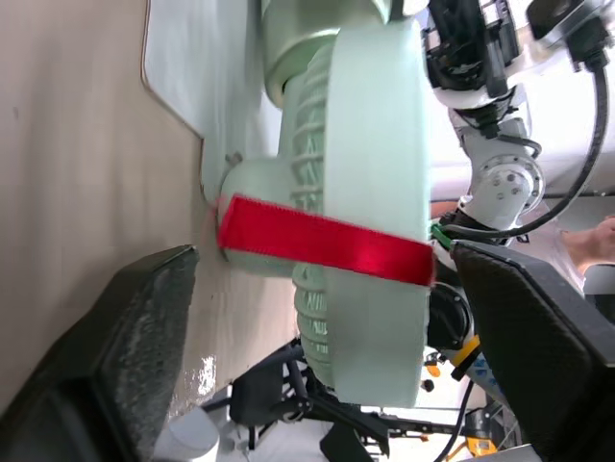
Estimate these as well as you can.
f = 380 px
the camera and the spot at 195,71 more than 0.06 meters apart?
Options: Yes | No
Yes

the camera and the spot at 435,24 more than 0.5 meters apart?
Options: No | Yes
No

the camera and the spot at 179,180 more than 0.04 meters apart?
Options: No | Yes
Yes

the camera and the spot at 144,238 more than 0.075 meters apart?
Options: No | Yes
Yes

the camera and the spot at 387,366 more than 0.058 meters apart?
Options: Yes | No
Yes

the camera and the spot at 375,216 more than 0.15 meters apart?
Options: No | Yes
No

